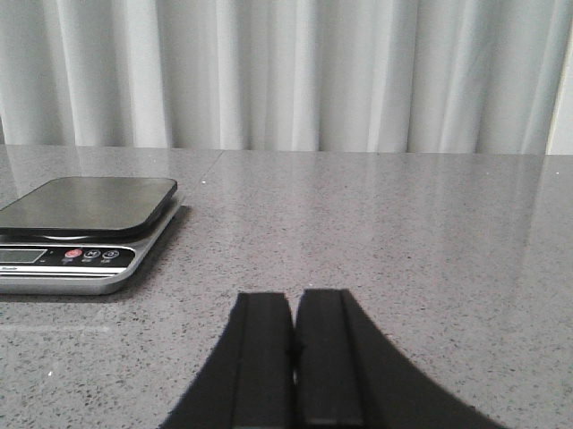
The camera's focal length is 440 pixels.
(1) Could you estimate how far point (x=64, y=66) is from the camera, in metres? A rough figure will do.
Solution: 0.78 metres
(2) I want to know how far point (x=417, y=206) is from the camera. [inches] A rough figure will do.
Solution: 21 inches
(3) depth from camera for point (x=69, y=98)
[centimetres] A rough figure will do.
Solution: 80 centimetres
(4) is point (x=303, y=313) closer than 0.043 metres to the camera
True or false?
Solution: False
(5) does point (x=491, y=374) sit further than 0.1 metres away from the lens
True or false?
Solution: True
